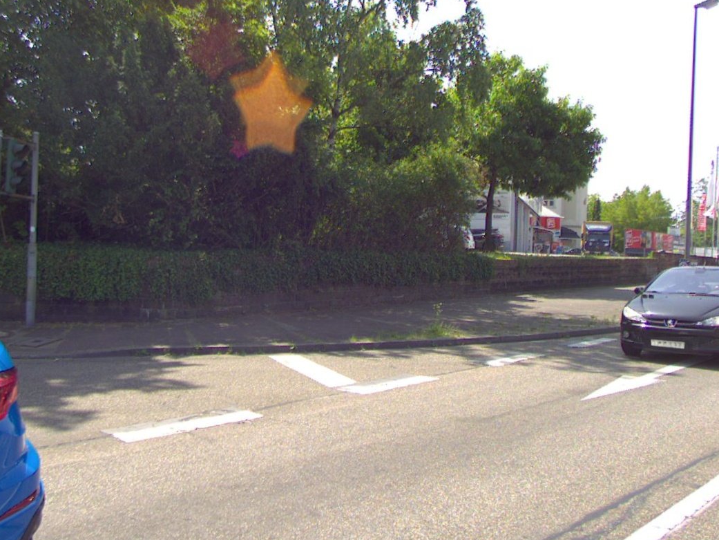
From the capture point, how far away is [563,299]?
832 inches

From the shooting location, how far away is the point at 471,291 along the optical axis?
2153cm

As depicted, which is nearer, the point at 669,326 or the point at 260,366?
the point at 260,366

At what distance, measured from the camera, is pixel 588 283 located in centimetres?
2816

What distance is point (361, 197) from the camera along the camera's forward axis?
17.7 metres

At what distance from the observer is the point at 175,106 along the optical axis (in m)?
13.2

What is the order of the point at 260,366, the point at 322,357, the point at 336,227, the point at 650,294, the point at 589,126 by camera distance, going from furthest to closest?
1. the point at 589,126
2. the point at 336,227
3. the point at 650,294
4. the point at 322,357
5. the point at 260,366

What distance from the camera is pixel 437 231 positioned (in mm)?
20872

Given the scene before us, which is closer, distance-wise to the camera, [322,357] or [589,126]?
[322,357]

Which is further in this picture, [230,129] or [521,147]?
[521,147]

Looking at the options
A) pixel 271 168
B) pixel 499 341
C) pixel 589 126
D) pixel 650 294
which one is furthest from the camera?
pixel 589 126

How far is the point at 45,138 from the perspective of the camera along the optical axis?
12221 millimetres

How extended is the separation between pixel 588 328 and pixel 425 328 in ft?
11.2

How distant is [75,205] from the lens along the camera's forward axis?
15335 mm

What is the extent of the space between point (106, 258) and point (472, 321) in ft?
24.7

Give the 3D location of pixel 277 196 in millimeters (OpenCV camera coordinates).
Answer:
(-1793, -1534, 14779)

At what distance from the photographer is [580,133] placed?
26734 mm

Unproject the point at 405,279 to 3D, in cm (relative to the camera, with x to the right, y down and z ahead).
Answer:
(118, 25, 1878)

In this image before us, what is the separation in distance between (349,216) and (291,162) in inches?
133

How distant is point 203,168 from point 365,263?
18.2 ft

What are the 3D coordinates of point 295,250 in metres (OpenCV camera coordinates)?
(-1.50, -0.43, 15.76)

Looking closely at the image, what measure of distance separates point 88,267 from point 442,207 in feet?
36.4

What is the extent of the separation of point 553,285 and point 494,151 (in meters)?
5.35
